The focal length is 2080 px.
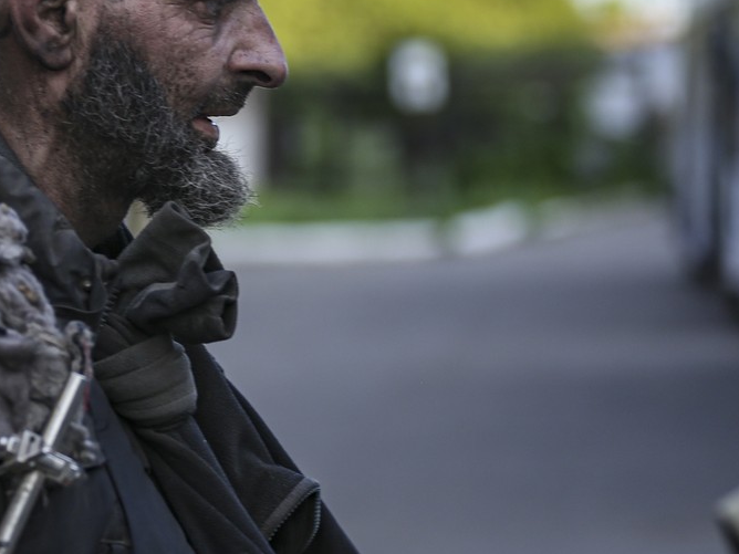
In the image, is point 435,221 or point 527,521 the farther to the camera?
point 435,221

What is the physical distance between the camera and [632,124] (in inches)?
2428

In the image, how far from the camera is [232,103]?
2.22 meters

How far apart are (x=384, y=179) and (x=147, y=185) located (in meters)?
46.3

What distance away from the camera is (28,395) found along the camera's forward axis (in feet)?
5.72

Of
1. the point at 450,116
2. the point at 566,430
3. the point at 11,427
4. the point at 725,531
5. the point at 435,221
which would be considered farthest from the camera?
the point at 450,116

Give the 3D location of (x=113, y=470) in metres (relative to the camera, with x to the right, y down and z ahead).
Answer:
(-0.24, 0.18, 1.90)

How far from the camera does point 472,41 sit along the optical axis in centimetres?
5818

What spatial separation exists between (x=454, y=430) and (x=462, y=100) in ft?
125

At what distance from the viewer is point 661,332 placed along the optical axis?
18.2 meters

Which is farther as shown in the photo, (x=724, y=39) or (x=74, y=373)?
(x=724, y=39)

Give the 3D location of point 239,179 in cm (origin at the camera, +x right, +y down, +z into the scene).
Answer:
(-14, -11, 230)

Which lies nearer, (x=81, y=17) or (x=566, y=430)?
(x=81, y=17)

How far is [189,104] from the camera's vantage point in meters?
2.17

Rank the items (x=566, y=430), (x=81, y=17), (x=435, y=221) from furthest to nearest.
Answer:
(x=435, y=221), (x=566, y=430), (x=81, y=17)

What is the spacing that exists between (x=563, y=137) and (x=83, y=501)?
166 feet

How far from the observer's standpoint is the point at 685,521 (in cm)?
887

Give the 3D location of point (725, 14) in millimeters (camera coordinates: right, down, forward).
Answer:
(3320, -2448, 19561)

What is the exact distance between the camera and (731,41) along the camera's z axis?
1898cm

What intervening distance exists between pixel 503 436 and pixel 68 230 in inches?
386

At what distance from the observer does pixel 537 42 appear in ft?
173

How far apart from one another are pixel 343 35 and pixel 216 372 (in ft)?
219

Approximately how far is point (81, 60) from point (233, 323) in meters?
0.31
